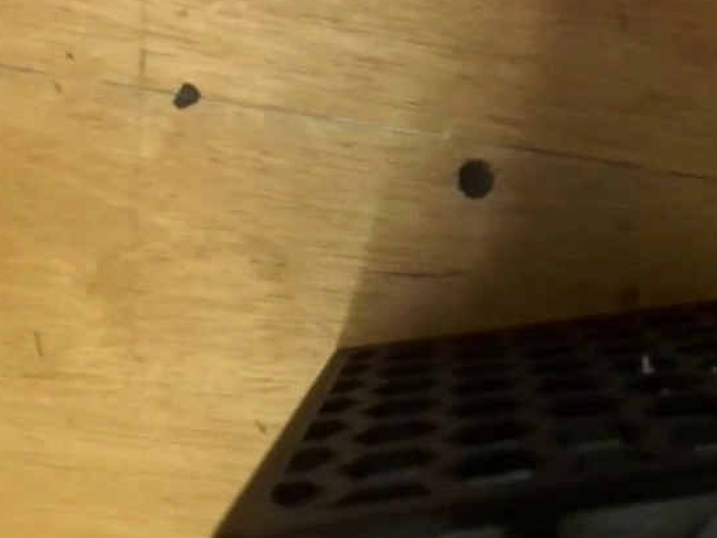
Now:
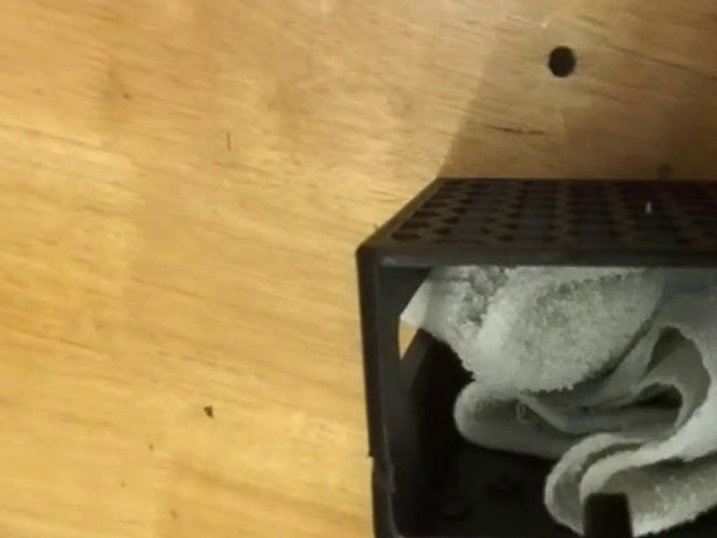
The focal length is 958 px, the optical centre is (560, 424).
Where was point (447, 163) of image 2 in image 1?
[343, 330]
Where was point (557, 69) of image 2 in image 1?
[470, 189]
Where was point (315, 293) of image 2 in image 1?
[189, 524]
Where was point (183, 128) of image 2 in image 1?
out of view
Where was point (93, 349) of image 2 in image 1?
out of view
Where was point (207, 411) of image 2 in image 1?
out of view
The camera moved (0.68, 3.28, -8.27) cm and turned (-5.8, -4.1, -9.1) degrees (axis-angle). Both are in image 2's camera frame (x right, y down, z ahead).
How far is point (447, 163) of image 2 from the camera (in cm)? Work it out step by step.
Match in image 1: (343, 330)
Lens distortion: small
Corrected for the turn = (343, 330) rotated by (5.8, 4.1, 9.1) degrees = (436, 205)
Shift in y = 205 - 163 = 42 px
Pixels from centre = 205 - 424 = -219 px
Depth = (focal length * move down - pixels from centre * move ahead) / shift = (958 * 3.28 - (-219) * (-8.27)) / 42 = (3142.24 - 1811.13) / 42 = 1331.11 / 42 = 31.7 cm
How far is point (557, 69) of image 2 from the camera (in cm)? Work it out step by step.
Match in image 1: (470, 189)
Lens distortion: small
Corrected for the turn = (470, 189) rotated by (5.8, 4.1, 9.1) degrees = (584, 78)
Shift in x = 584 - 557 = 27 px
Pixels from centre = 584 - 560 = 24 px
Depth = (focal length * move right - pixels from centre * move ahead) / shift = (958 * 0.68 - 24 * (-8.27)) / 27 = (651.44 - (-198.48)) / 27 = 849.92 / 27 = 31.5 cm
